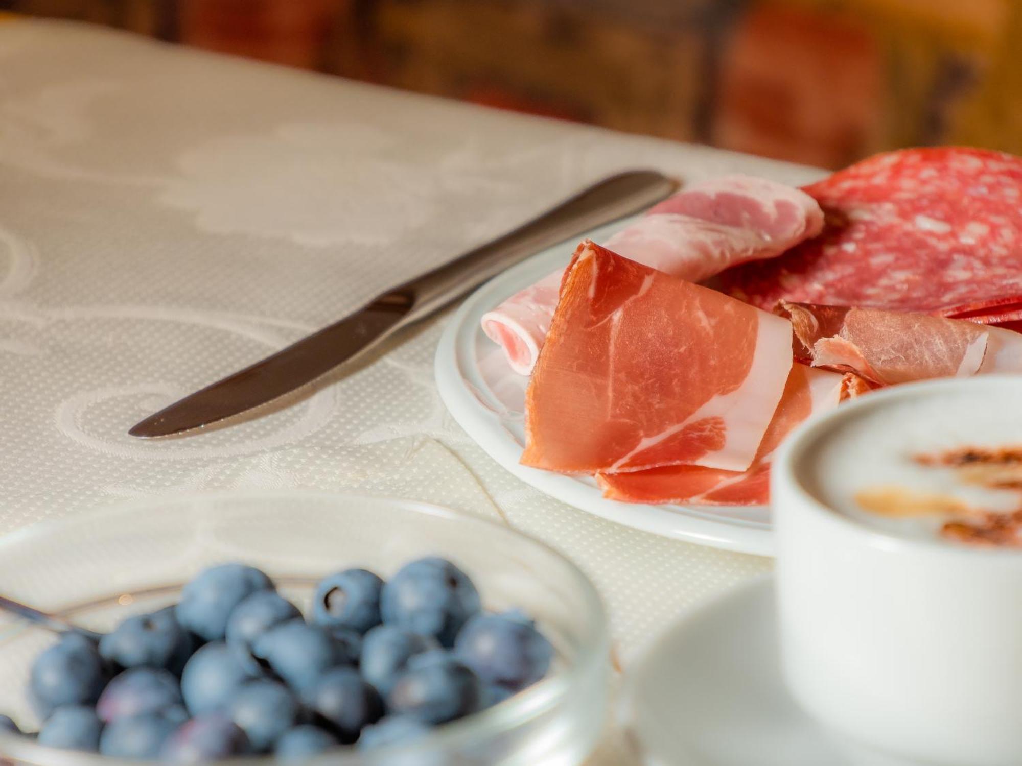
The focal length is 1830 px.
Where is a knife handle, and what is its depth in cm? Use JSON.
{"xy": [529, 241], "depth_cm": 51.8}
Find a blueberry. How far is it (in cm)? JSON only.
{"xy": [429, 598], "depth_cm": 32.2}
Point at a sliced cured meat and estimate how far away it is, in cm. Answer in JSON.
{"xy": [672, 249], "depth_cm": 46.6}
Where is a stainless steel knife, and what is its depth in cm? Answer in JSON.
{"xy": [405, 305], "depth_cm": 48.1}
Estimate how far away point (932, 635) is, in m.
0.31
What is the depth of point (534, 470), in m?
0.40
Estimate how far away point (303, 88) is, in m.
0.68
